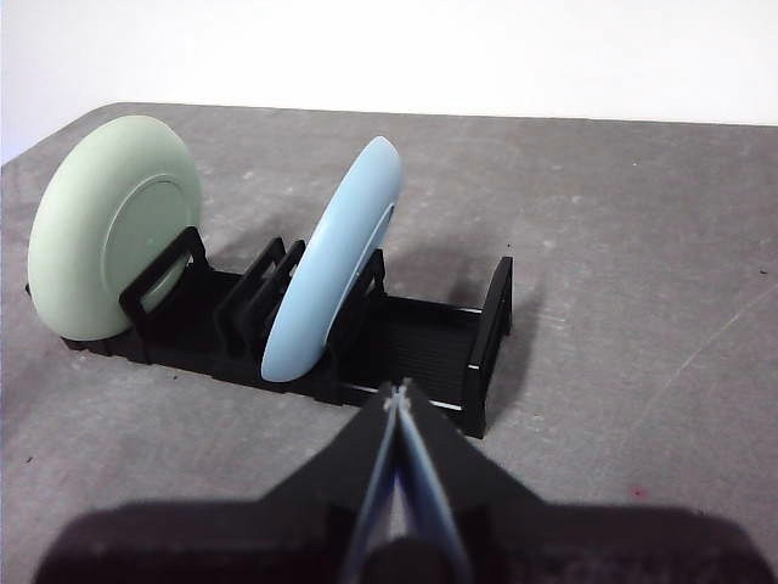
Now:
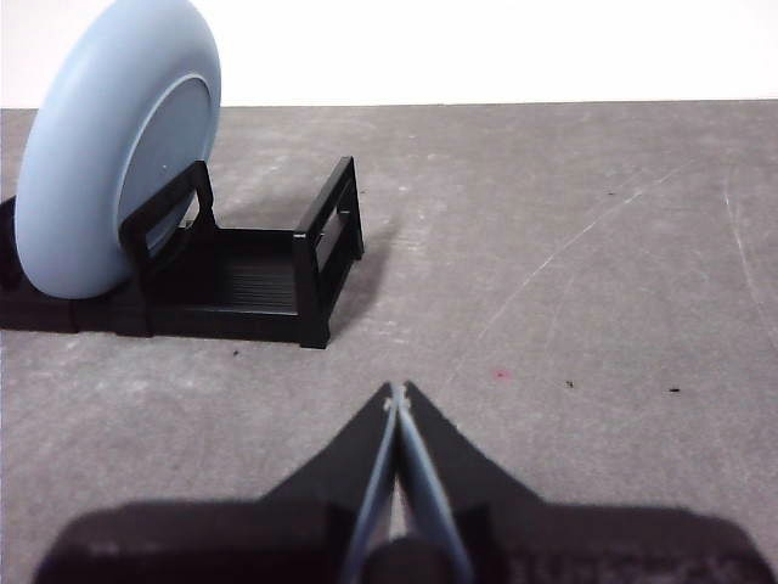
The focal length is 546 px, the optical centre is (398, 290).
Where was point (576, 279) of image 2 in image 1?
[717, 386]
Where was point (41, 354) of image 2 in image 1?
[261, 413]
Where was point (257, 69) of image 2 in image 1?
[404, 79]
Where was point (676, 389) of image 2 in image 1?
out of view
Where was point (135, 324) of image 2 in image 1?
[330, 395]
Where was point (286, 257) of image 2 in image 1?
[443, 327]
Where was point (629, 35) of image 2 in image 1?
out of view
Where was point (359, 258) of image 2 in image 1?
[507, 334]
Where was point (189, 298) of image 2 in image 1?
[367, 368]
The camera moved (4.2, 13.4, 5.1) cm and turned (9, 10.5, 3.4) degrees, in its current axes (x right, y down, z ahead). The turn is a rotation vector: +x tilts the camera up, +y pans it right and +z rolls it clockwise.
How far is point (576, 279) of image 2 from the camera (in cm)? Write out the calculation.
Match in image 1: (717, 386)
Lens distortion: small
With the camera's turn undone = (717, 386) rotated by (-9, -10.5, -3.4) degrees = (610, 450)
Disparity in y = 450 - 279 = 171 px
Pixels from centre = 450 - 290 = 160 px
Depth = (focal length * move down - pixels from centre * move ahead) / disparity = (546 * 13.4 - 160 * 5.1) / 171 = (7316.4 - 816) / 171 = 6500.4 / 171 = 38.0 cm
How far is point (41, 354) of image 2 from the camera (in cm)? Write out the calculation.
Match in image 1: (261, 413)
Lens distortion: small
With the camera's turn undone = (261, 413) rotated by (-9, -10.5, -3.4) degrees = (149, 532)
Disparity in y = 532 - 354 = 178 px
Pixels from centre = 532 - 290 = 242 px
Depth = (focal length * move down - pixels from centre * move ahead) / disparity = (546 * 13.4 - 242 * 5.1) / 178 = (7316.4 - 1234.2) / 178 = 6082.2 / 178 = 34.2 cm
